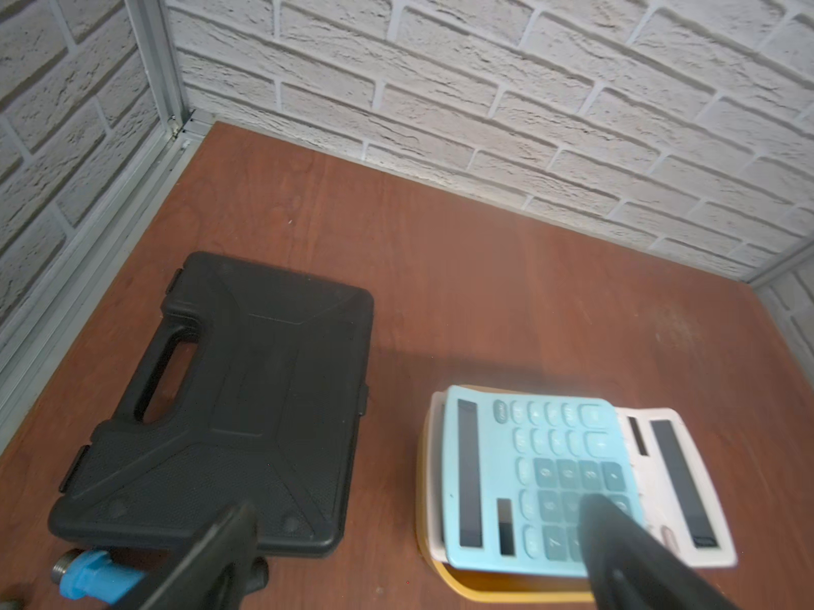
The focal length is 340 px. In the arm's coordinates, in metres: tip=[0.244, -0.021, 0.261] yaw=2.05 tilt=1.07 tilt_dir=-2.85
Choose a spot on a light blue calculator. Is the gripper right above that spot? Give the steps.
Light blue calculator: pixel (530, 452)
Going straight down, the gripper lands at: (335, 535)
Error right in the picture: about 0.143 m
Error up in the picture: about 0.053 m
Picture right, in the arm's axes = (cos(yaw), sin(yaw)) = (cos(2.05), sin(2.05)) = (-0.461, 0.887)
Picture up, in the arm's axes = (-sin(yaw), cos(yaw)) = (-0.887, -0.461)
Move = error right * picture right + error up * picture up = 0.143 * (-0.461, 0.887) + 0.053 * (-0.887, -0.461) = (-0.113, 0.102) m
Goal = tip + move = (0.244, -0.021) + (-0.113, 0.102) = (0.131, 0.081) m
Distance to move = sqrt((-0.113)^2 + 0.102^2) = 0.152 m
Lined up (within 0.02 m)? 0.152 >= 0.02, so no
